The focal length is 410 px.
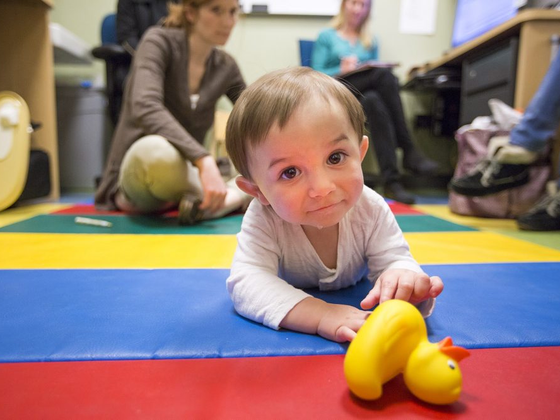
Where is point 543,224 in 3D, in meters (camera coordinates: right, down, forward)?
(0.85, 0.05, 1.36)

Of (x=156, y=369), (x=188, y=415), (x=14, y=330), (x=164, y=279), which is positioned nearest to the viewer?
(x=188, y=415)

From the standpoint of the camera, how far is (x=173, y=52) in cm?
143

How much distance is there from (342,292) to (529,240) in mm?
813

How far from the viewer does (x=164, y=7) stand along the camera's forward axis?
7.78ft

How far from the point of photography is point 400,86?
2860 millimetres

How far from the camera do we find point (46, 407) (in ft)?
1.20

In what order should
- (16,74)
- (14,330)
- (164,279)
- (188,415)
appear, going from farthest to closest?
(16,74) → (164,279) → (14,330) → (188,415)

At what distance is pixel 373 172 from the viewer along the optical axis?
9.84 feet

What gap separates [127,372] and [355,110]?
41 cm

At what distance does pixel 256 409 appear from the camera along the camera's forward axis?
0.37 meters

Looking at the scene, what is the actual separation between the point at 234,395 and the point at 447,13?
323cm

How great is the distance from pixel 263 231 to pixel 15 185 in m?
1.46

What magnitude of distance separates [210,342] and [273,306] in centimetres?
9

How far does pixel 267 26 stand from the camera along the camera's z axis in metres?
2.86

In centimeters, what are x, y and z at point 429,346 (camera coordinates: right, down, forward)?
(14, 13, 39)

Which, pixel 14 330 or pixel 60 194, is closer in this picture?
pixel 14 330

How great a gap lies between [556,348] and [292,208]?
0.35m

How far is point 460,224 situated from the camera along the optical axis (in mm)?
1516

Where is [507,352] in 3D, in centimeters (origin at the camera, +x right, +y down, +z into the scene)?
(26, 16, 48)

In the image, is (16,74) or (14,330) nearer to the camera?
(14,330)

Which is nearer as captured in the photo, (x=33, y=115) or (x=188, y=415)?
(x=188, y=415)

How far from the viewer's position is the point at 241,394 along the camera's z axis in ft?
1.28
